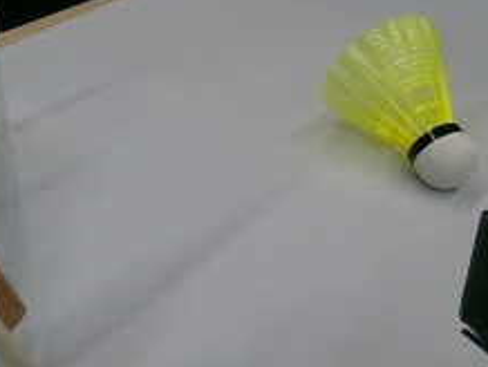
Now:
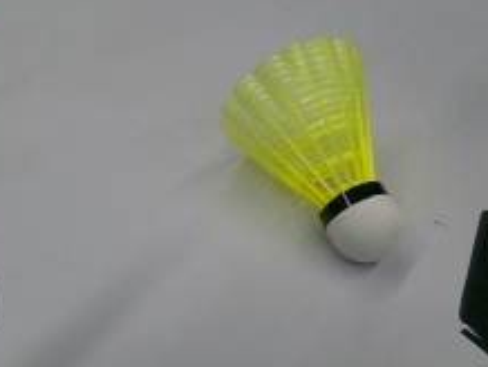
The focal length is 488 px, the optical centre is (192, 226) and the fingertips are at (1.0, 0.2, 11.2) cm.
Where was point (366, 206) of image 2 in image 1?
[448, 140]
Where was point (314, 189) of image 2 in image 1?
[404, 131]
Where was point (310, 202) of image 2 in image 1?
[397, 148]
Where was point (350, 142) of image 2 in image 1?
[434, 93]
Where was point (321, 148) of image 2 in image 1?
[411, 98]
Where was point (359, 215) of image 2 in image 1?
[443, 146]
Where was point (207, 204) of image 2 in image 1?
[309, 152]
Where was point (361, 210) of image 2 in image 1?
[445, 142]
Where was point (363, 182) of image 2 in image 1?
[445, 123]
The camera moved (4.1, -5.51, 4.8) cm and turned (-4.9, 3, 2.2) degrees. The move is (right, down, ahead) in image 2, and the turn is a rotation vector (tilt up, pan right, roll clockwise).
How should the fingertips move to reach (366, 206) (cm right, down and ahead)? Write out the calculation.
In image 1: (448, 140)
Lens distortion: small
With the camera's turn undone = (448, 140) rotated by (4.9, -3, -2.2) degrees = (417, 90)
Parallax in y = 90 - 206 = -116 px
Pixels from centre = 90 - 226 = -136 px
Depth = (focal length × move down - pixels from centre × move ahead) / parallax = (488 × (-5.51) - (-136) × 4.8) / (-116) = (-2688.88 - (-652.8)) / (-116) = -2036.08 / (-116) = 17.6 cm
Right of the camera = (x - centre x) × depth / focal length = (366 - 192) × 17.6 / 488 = 6.3 cm
Down from the camera = (y - centre y) × depth / focal length = (206 - 226) × 17.6 / 488 = -0.7 cm
From the fingertips = (right, down, depth) - fingertips = (6.3, -0.7, 17.6) - (1.0, 0.2, 11.2) = (5.3, -0.9, 6.4) cm
Would the fingertips close on that exact spot? no
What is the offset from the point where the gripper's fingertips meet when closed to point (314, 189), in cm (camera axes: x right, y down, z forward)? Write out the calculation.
In image 1: (404, 131)
Lens distortion: small
With the camera's turn undone = (404, 131) rotated by (4.9, -3, -2.2) degrees = (374, 82)
Parallax in y = 82 - 189 = -107 px
Pixels from centre = 82 - 226 = -144 px
Depth = (focal length × move down - pixels from centre × move ahead) / parallax = (488 × (-5.51) - (-144) × 4.8) / (-107) = (-2688.88 - (-691.2)) / (-107) = -1997.68 / (-107) = 18.7 cm
Right of the camera = (x - centre x) × depth / focal length = (314 - 192) × 18.7 / 488 = 4.7 cm
Down from the camera = (y - centre y) × depth / focal length = (189 - 226) × 18.7 / 488 = -1.4 cm
From the fingertips = (right, down, depth) - fingertips = (4.7, -1.4, 18.7) - (1.0, 0.2, 11.2) = (3.7, -1.6, 7.5) cm
Would the fingertips close on that exact spot? no
